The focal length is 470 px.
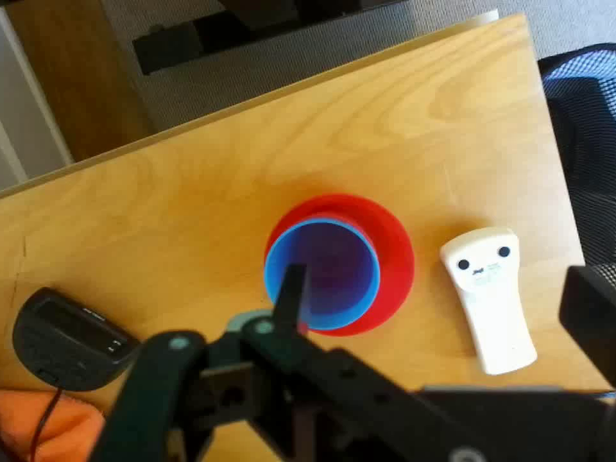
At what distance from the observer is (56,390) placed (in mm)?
472

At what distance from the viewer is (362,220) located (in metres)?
0.338

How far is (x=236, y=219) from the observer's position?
1.369 feet

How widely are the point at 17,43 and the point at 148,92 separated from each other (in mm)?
318

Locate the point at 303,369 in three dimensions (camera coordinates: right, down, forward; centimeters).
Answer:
(-0.1, 2.7, 9.2)

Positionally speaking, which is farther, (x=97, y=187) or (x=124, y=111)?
(x=124, y=111)

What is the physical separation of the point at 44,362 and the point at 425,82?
397 millimetres

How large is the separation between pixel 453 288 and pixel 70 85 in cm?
113.6

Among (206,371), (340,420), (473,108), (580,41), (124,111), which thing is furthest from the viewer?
(124,111)

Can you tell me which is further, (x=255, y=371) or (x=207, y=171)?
(x=207, y=171)

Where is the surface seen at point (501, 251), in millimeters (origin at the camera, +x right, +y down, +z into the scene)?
(152, 16, 358)

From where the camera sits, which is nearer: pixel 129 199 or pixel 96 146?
pixel 129 199

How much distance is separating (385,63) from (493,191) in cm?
14.0

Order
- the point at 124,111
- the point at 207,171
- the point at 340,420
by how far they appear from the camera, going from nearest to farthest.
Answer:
the point at 340,420 → the point at 207,171 → the point at 124,111

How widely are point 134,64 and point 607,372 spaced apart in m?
1.238

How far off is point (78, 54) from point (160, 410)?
1.293 m

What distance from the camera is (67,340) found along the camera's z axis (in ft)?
1.365

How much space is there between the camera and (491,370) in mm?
399

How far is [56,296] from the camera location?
43.4 centimetres

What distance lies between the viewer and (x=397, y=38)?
110.1cm

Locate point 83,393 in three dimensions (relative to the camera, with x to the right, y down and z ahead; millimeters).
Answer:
(-215, 157, 472)

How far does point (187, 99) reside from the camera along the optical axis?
3.869ft

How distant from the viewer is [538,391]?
93 millimetres
